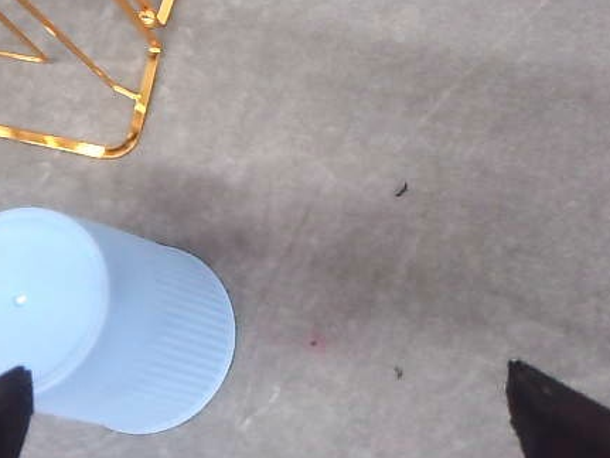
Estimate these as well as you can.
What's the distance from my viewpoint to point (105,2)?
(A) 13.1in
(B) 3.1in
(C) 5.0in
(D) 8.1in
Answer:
A
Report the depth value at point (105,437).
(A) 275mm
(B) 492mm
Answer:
A
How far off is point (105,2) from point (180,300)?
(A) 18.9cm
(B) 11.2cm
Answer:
A
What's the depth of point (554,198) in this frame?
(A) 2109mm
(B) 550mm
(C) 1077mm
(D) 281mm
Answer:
D
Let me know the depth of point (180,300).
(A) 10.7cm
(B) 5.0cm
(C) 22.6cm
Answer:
C
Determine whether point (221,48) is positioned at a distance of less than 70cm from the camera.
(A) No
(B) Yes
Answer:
B
